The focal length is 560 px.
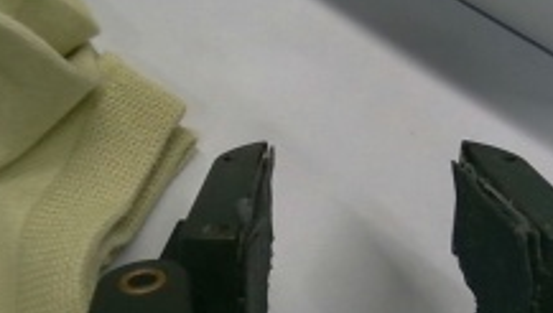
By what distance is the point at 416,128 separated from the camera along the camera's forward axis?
5.71 inches

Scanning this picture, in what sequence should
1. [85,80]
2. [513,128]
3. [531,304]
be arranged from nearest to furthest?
1. [531,304]
2. [85,80]
3. [513,128]

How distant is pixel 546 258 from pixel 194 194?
7.8 cm

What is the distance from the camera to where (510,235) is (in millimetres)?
73

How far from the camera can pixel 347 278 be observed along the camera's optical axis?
125mm

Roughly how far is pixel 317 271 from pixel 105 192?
0.049 metres

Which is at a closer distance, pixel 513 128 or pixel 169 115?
pixel 169 115

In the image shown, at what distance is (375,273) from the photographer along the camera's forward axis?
125 mm

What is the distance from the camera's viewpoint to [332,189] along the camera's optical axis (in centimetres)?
13.7

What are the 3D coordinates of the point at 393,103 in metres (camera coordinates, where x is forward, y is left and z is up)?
(0.150, -0.032, 0.015)

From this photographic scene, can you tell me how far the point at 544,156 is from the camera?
5.44 inches

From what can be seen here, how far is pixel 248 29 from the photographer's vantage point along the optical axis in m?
0.166

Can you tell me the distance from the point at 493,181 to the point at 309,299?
0.055 metres

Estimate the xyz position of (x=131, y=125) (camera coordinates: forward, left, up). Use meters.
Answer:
(0.121, 0.031, 0.007)

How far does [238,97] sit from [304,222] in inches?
1.65

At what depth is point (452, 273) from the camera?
124mm

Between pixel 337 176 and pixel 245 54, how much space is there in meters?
0.048

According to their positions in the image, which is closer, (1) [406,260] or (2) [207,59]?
(1) [406,260]

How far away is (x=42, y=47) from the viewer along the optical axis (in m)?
0.109

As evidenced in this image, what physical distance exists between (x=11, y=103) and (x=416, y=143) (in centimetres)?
9.4

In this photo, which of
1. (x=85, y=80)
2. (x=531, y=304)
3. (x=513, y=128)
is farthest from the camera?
(x=513, y=128)

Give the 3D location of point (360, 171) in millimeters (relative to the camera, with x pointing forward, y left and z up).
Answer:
(139, -21, -4)
